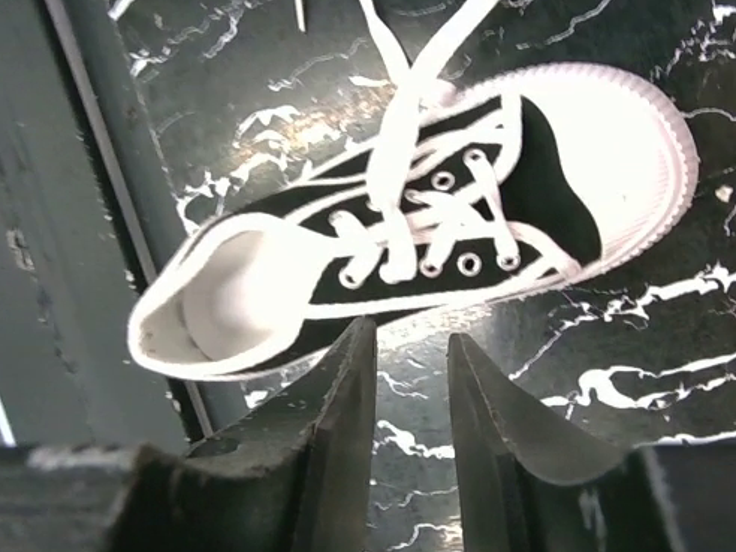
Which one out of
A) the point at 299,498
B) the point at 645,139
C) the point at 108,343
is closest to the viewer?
the point at 299,498

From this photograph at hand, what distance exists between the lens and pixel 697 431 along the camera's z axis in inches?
9.91

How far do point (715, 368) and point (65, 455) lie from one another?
0.273m

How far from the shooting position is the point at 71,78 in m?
0.348

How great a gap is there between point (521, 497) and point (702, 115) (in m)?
0.243

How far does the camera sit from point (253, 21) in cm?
30.4

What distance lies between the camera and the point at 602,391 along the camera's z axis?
10.39 inches

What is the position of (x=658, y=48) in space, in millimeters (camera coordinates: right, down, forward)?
(126, -99, 242)

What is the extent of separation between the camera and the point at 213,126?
0.317 metres

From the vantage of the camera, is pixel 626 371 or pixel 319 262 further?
pixel 626 371

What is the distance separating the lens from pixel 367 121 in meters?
0.288

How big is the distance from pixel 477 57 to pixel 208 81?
0.143 meters

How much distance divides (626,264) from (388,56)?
5.86 inches

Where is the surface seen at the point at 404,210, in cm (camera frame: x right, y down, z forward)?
(1.4, -2.5, 22.4)

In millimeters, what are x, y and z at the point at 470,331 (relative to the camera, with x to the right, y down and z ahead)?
(50, 27, 282)

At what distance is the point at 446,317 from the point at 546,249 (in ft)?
0.257

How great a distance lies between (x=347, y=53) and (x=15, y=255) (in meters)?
0.234

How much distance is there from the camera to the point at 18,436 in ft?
1.233

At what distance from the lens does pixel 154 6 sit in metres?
0.322

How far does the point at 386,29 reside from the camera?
280 mm

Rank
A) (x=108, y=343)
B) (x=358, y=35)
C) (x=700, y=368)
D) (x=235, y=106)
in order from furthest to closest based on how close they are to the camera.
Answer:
1. (x=108, y=343)
2. (x=235, y=106)
3. (x=358, y=35)
4. (x=700, y=368)

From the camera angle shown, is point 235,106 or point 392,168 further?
point 235,106

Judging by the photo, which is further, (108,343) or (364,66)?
(108,343)
